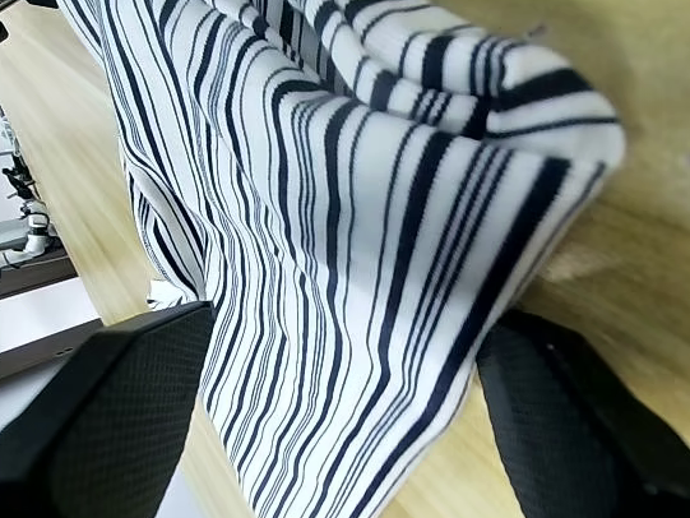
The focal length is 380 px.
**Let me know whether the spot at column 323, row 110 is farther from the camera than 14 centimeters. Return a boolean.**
False

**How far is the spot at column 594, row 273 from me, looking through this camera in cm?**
7.0 centimeters

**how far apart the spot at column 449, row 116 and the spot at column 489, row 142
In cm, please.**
0.8 centimeters

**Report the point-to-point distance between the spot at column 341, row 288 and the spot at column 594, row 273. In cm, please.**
5.9 centimeters

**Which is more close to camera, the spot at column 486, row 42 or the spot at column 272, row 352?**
The spot at column 486, row 42

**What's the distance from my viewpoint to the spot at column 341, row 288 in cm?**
10.5 centimeters

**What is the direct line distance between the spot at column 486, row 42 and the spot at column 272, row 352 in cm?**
13.5 centimeters

